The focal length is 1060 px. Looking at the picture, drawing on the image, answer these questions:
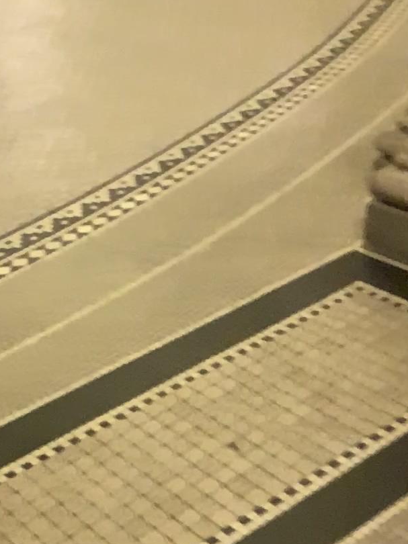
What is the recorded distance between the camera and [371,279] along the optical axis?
2.72m

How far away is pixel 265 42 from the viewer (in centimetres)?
451

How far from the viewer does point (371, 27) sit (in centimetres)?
463

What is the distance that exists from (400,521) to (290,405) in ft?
1.33

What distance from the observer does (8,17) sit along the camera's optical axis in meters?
5.03

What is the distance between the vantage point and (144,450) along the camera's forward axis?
6.92ft

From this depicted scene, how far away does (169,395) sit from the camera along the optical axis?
2279 millimetres

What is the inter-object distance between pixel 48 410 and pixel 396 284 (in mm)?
965

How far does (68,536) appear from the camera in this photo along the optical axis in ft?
6.20

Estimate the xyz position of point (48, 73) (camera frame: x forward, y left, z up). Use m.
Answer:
(4.31, 0.63, 0.80)

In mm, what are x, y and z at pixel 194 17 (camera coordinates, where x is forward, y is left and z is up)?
(4890, 48, 1140)

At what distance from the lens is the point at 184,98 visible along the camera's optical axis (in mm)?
3963

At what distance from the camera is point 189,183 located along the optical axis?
3.27m

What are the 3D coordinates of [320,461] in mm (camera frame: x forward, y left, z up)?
(2064, -226, -367)
